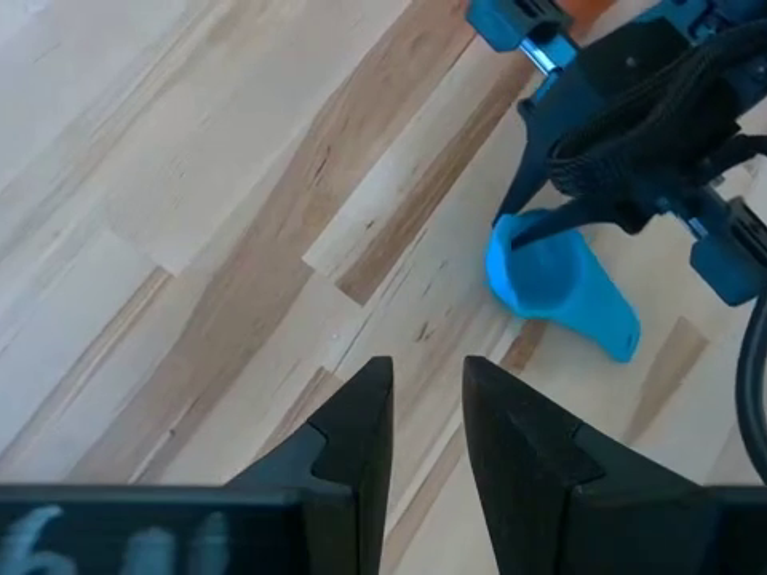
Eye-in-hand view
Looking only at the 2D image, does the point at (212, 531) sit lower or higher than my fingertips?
The point at (212, 531) is lower in the 2D image.
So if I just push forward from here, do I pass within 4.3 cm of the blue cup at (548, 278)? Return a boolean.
false
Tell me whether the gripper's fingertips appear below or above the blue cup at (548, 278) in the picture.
The gripper's fingertips appear below the blue cup at (548, 278) in the picture.
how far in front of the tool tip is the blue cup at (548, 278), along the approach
Counting only the direction the gripper points, the blue cup at (548, 278) is ahead of the jaw tips by 7.5 in.
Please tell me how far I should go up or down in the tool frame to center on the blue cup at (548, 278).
The up/down move of the end effector in its own frame that lines it up with the blue cup at (548, 278) is 1.6 in down.
